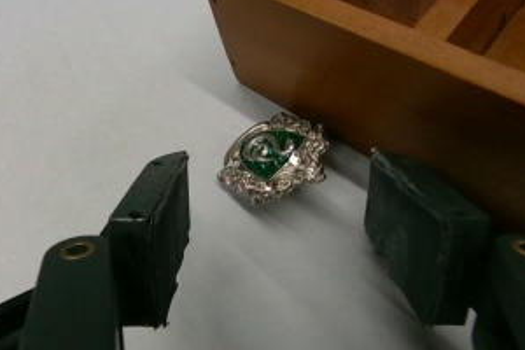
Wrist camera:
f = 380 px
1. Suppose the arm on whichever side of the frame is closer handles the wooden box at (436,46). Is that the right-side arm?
yes
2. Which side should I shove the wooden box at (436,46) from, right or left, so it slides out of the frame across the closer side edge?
left
